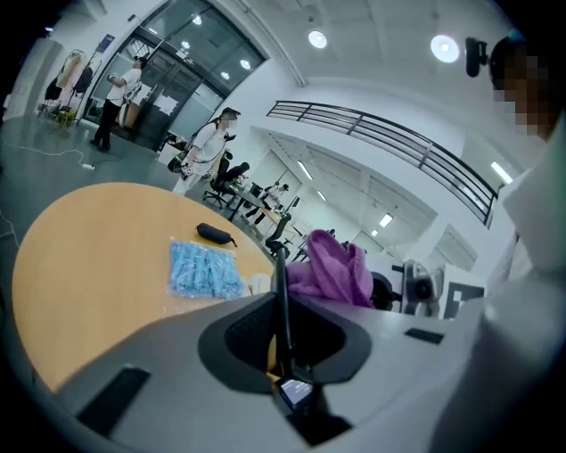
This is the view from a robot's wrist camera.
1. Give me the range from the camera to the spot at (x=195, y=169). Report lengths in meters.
1.381
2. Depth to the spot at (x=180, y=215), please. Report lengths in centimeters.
56.5
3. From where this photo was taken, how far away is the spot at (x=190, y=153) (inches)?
48.3
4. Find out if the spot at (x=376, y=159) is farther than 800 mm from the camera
Yes
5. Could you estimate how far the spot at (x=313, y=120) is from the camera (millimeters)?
2786
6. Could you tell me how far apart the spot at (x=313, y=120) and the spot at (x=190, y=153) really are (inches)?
117.7
